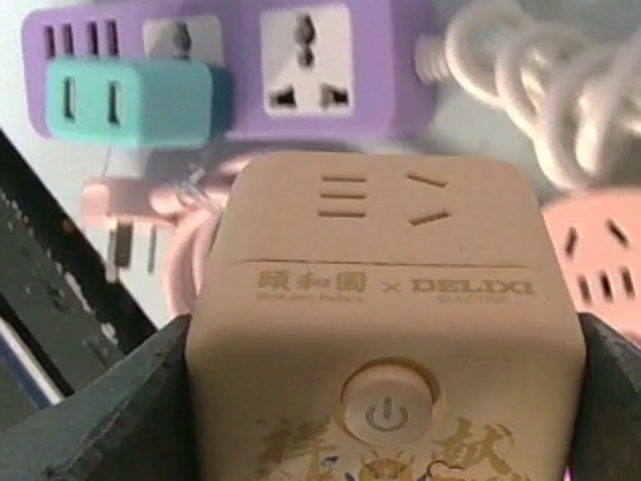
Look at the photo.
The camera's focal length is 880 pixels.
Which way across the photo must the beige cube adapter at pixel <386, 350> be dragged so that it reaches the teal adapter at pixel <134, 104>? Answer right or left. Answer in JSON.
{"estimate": "left"}
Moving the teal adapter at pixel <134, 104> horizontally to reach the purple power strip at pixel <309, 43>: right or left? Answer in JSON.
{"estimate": "right"}
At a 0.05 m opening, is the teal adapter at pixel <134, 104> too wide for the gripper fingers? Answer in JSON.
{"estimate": false}
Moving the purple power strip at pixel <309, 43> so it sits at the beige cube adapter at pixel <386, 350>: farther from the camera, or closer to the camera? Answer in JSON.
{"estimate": "closer"}
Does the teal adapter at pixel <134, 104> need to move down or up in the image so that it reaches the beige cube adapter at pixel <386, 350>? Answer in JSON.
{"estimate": "down"}
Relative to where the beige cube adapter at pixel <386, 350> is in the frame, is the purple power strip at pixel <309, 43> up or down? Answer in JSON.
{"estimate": "up"}
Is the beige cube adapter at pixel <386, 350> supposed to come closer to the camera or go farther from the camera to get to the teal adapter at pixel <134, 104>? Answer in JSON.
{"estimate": "farther"}
